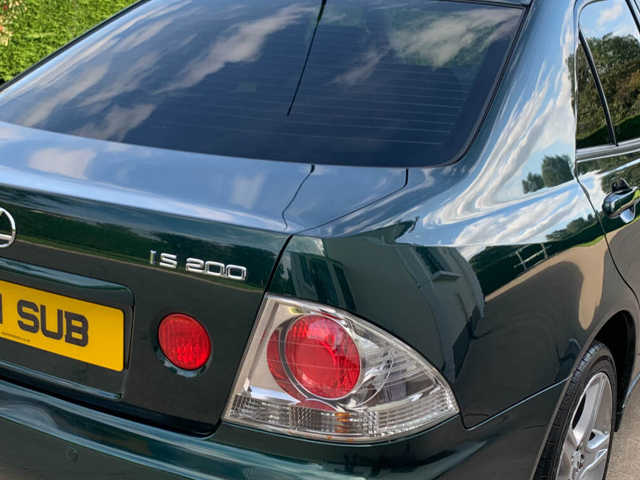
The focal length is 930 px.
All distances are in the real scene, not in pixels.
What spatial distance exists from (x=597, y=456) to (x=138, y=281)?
60.1 inches

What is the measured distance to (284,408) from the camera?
1649 millimetres

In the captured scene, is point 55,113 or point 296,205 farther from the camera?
point 55,113

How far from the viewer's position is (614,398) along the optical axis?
106 inches

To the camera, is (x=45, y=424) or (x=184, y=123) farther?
(x=184, y=123)

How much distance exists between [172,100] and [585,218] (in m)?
1.05

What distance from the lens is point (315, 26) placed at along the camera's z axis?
8.13 ft

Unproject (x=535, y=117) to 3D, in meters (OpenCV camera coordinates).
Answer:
(0.50, -0.28, 2.19)

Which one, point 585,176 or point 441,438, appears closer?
point 441,438

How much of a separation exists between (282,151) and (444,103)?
1.33ft

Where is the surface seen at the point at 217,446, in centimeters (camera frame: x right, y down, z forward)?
(-19, 38, 169)

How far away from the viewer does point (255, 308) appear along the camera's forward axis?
5.35ft

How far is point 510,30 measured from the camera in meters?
2.34

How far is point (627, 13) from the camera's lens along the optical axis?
3.01m

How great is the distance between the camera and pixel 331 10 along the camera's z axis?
2.53m

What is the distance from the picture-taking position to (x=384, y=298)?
1.62 m

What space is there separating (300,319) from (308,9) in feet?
3.94

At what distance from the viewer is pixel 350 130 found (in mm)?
2101

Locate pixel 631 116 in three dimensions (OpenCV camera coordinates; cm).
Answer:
(91, -36, 278)

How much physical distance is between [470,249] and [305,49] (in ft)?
2.80

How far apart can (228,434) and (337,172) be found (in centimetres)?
58
